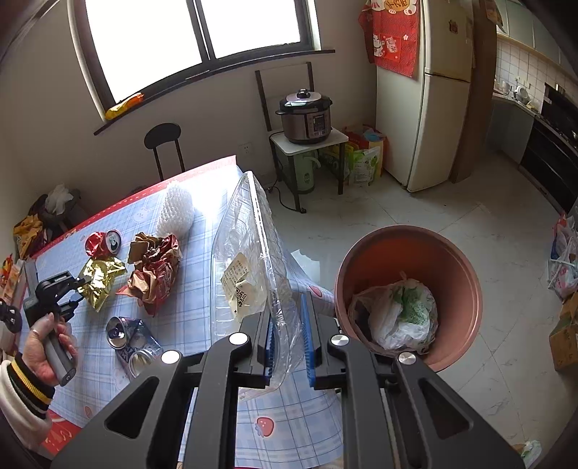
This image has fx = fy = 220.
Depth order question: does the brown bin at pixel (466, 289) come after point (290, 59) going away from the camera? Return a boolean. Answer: False
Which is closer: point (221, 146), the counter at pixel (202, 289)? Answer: The counter at pixel (202, 289) is nearer.
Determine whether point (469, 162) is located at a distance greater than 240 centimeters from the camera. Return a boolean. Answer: False
